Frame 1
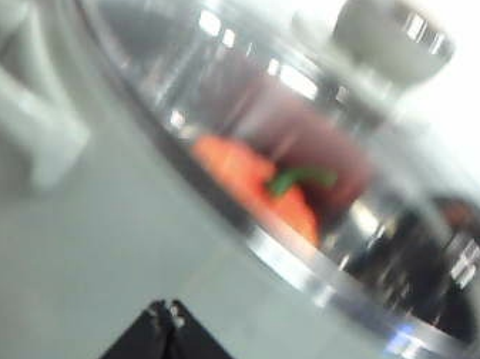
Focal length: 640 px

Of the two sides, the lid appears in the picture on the right.
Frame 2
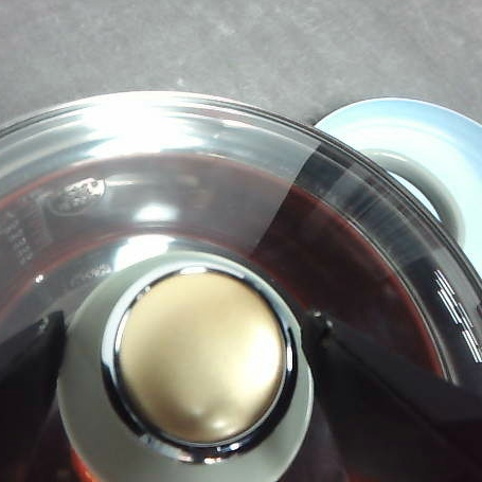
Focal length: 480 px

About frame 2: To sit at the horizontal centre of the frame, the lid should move right.
